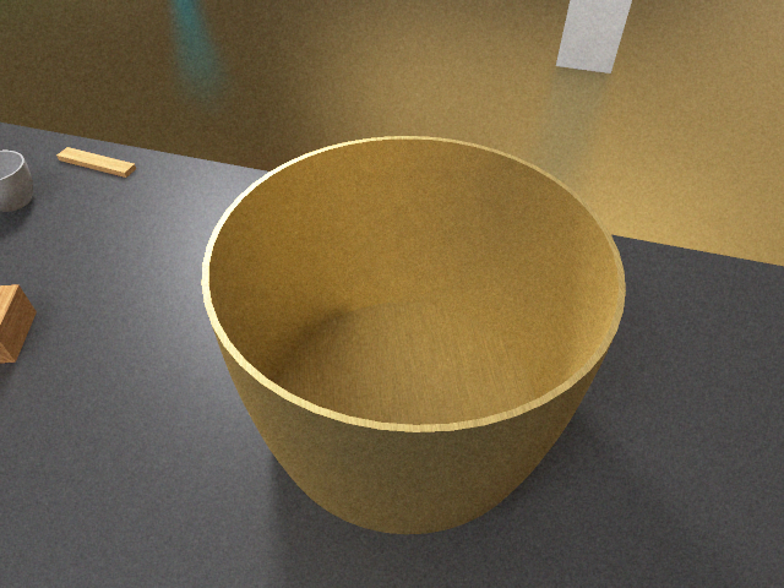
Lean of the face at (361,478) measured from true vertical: 4°
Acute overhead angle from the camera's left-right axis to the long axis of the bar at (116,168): 20°
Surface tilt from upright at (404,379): 90°
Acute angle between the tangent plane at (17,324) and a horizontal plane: 90°
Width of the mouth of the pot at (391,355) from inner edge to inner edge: 188 millimeters
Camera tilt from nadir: 43°
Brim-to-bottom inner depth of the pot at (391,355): 126 millimeters
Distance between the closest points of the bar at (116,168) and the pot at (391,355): 250 millimeters
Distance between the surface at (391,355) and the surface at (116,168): 321 millimeters
